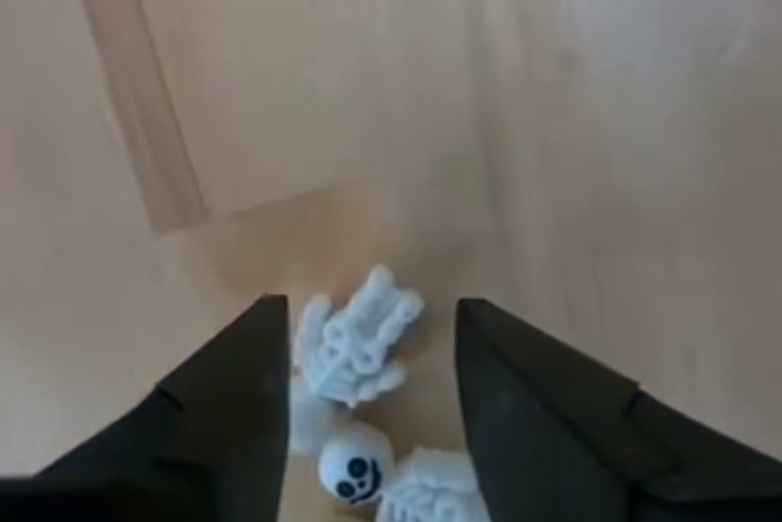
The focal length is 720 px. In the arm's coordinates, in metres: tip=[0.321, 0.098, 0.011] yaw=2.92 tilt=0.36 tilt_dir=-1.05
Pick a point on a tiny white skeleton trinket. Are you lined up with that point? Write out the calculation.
Tiny white skeleton trinket: at (359, 380)
Spot straight below the gripper: (389, 307)
Offset right in the image ~ -0.004 m
Offset up in the image ~ -0.012 m
Image right, in the arm's axes = (cos(yaw), sin(yaw)) = (cos(2.92), sin(2.92)) = (-0.976, 0.220)
Image up, in the arm's axes = (-sin(yaw), cos(yaw)) = (-0.220, -0.976)
Move = offset right * image right + offset up * image up = -0.004 * (-0.976, 0.220) + (-0.012) * (-0.220, -0.976) = (0.007, 0.011) m
Goal = tip + move = (0.321, 0.098) + (0.007, 0.011) = (0.328, 0.109) m
Distance to move = sqrt(0.007**2 + 0.011**2) = 0.013 m
Lined up (within 0.02 m)? 0.013 < 0.02, so yes
